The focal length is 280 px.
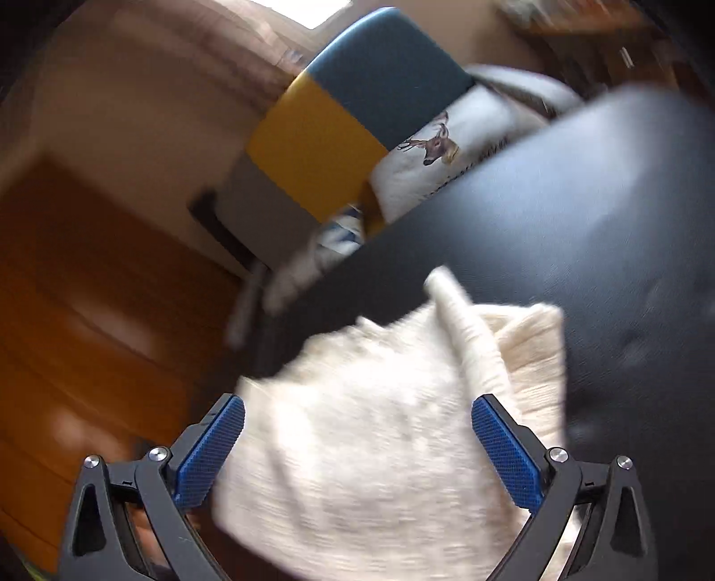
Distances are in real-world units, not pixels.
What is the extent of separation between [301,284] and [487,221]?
2.259ft

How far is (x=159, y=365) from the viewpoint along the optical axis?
1.13 metres

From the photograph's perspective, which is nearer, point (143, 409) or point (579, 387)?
point (579, 387)

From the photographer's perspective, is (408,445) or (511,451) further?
(408,445)

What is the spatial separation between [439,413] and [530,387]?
0.07 m

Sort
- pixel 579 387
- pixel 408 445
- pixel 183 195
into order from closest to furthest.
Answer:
pixel 579 387, pixel 408 445, pixel 183 195

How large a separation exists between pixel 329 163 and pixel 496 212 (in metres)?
0.76

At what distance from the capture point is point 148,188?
116.9 centimetres

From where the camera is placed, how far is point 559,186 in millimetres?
209

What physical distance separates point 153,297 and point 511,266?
5.374 feet

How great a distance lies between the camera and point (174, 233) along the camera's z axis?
1439 mm

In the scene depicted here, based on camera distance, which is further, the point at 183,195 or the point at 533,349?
the point at 183,195

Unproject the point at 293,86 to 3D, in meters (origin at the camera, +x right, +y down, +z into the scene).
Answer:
(-0.219, -0.765, 0.696)

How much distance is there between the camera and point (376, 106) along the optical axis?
695 millimetres

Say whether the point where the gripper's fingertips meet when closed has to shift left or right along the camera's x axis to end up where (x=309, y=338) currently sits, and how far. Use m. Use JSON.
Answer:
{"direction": "left", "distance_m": 0.078}

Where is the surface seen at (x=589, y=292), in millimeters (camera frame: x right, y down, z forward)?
(178, -12, 155)

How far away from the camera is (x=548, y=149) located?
0.771ft

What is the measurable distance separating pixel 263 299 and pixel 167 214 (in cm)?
97.6

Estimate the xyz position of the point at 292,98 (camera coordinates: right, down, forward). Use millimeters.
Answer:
(-221, -712, 715)

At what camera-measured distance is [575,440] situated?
0.392 feet

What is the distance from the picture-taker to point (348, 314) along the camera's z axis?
0.39m

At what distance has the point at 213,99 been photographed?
2.734 ft

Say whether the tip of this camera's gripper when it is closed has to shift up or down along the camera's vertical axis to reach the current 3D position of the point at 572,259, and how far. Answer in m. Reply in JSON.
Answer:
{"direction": "up", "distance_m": 0.078}

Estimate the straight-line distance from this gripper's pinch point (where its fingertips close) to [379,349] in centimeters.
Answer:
15.9

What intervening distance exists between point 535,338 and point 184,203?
169.0cm

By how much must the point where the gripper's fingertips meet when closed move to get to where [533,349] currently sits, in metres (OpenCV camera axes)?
(0.126, -0.007, 0.038)

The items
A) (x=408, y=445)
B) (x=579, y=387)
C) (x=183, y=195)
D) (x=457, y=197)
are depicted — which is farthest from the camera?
(x=183, y=195)
